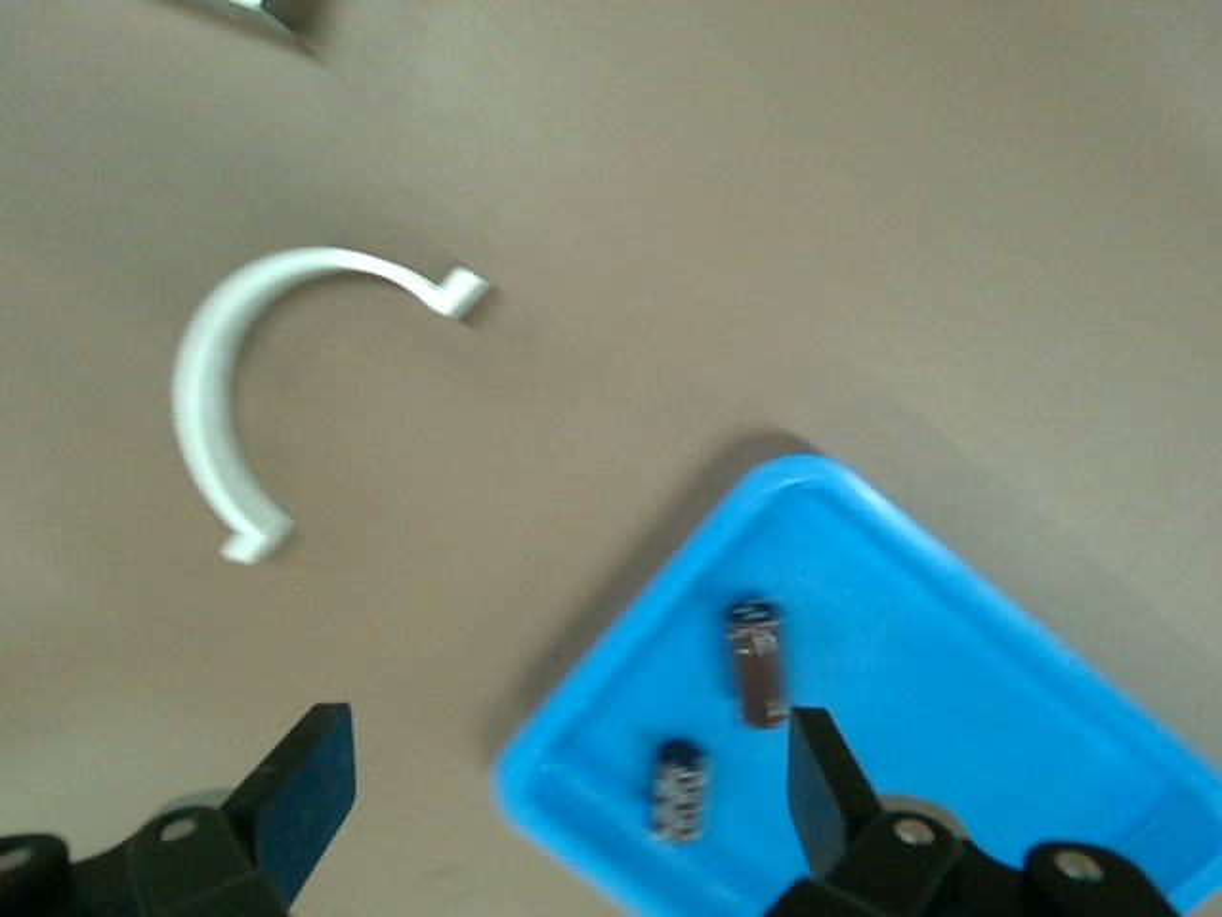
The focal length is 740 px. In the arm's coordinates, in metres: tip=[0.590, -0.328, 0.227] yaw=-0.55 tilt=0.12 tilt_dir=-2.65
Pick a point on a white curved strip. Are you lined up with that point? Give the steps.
White curved strip: at (226, 314)
Where the gripper would land: (624, 500)
Error right in the image ≈ -0.195 m
Error up in the image ≈ 0.101 m
Image right, in the arm's axes = (cos(yaw), sin(yaw)) = (cos(-0.55), sin(-0.55)) = (0.853, -0.523)
Image up, in the arm's axes = (-sin(yaw), cos(yaw)) = (0.523, 0.853)
Move = error right × image right + error up × image up = -0.195 × (0.853, -0.523) + 0.101 × (0.523, 0.853) = (-0.114, 0.188) m
Goal = tip + move = (0.590, -0.328) + (-0.114, 0.188) = (0.476, -0.140) m
Distance to move = √((-0.114)² + 0.188²) = 0.220 m
Lined up (within 0.02 m)? 0.220 ≥ 0.02, so no
